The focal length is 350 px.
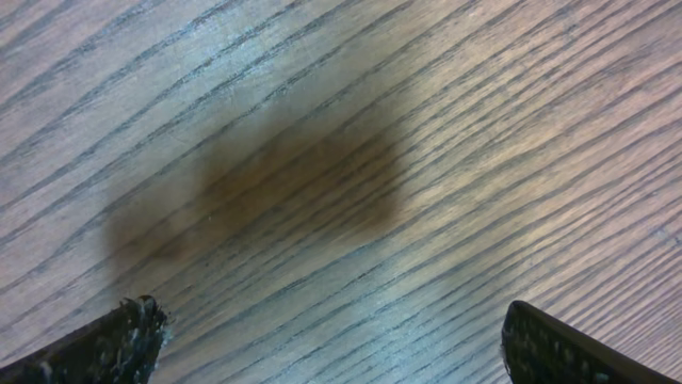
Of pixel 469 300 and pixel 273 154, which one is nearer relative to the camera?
pixel 273 154

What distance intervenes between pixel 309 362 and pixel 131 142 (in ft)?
0.33

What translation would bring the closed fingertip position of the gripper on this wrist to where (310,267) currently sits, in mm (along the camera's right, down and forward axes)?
(-10, -8, 29)

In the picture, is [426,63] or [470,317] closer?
[426,63]

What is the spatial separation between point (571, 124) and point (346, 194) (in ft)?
0.30

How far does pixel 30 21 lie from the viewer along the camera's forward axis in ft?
0.32

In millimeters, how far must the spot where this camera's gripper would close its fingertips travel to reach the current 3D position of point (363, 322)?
41

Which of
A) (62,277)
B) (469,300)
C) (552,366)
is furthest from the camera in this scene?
(469,300)

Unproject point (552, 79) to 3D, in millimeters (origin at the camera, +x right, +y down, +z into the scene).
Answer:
(80, -42, 128)

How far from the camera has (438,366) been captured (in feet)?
0.46

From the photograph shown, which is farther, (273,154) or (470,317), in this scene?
(470,317)

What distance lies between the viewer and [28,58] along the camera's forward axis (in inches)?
3.90

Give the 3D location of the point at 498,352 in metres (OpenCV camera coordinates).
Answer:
(0.067, 0.068, 0.144)

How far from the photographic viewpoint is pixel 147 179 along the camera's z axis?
11.0 centimetres

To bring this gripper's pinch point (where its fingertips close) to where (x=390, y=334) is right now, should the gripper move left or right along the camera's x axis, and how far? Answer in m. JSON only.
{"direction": "right", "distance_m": 0.021}

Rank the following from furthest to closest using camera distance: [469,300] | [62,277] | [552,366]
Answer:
[469,300] > [62,277] > [552,366]

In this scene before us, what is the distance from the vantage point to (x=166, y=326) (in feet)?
0.39

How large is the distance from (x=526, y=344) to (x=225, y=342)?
0.317 feet

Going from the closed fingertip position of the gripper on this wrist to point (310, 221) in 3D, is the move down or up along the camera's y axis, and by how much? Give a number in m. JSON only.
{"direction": "up", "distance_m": 0.024}

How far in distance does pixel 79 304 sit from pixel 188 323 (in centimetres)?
3.5

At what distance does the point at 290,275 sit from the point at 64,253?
7.2 cm

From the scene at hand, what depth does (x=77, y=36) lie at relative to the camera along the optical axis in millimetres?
100

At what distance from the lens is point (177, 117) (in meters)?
0.11

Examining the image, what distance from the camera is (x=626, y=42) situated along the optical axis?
0.13 m

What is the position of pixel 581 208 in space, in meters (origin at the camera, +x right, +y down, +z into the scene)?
(0.099, 0.007, 0.139)

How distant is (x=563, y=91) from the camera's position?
12.9 centimetres

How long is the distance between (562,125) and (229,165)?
0.407 feet
